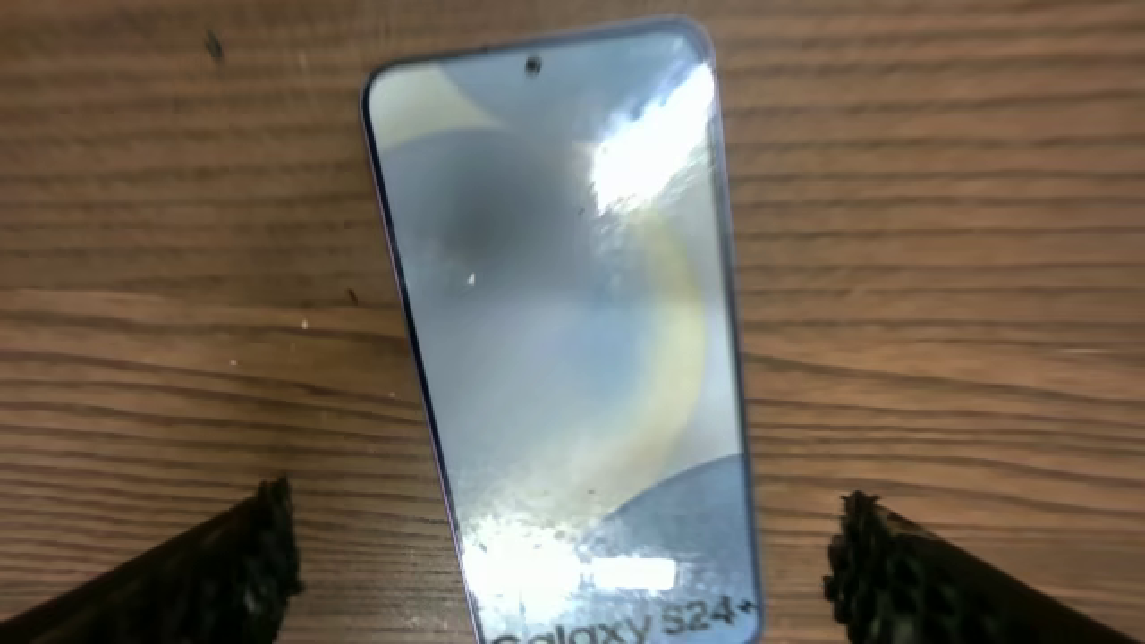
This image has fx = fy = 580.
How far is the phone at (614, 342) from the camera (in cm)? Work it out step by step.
Actual size ≈ 7.6 cm
Edges: (417, 367), (738, 327)
Size in the image = sqrt((738 - 417)^2 + (367 - 327)^2) = 323 px
Distance from the camera = focal length * actual size / size in the image = 580 * 7.6 / 323 = 13.6 cm
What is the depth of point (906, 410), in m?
0.15
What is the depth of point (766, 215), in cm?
14.1
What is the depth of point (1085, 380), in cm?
15.7
